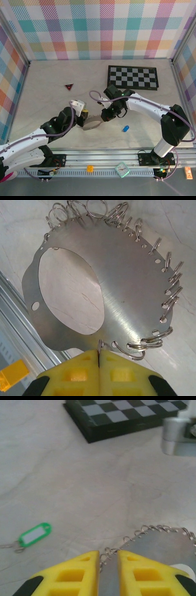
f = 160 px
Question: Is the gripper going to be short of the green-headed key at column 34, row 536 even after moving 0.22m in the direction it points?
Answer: no

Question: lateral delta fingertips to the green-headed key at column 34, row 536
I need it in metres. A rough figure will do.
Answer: Maybe 0.11m to the left.

